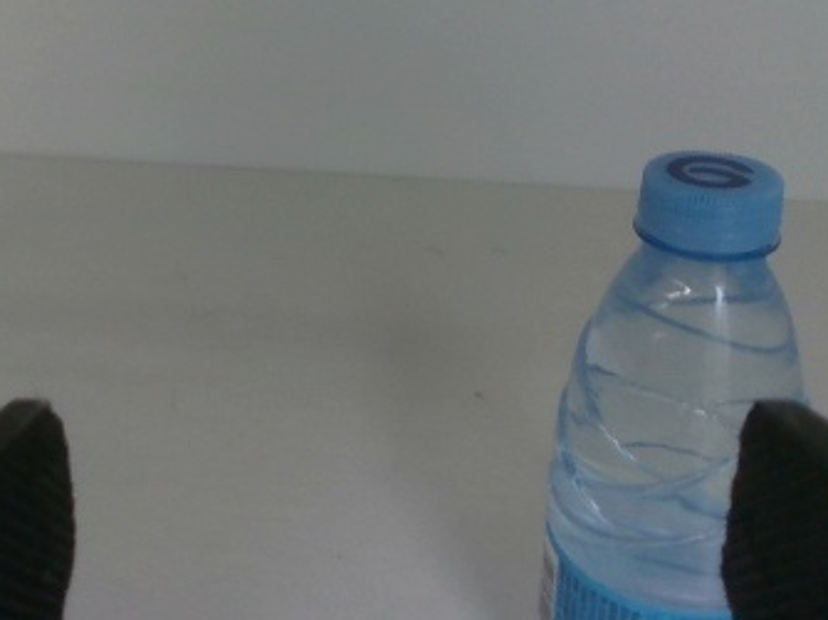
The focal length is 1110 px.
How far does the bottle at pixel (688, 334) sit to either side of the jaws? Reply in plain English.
7cm right, approximately.
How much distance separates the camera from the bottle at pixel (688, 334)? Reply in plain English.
25cm or so.
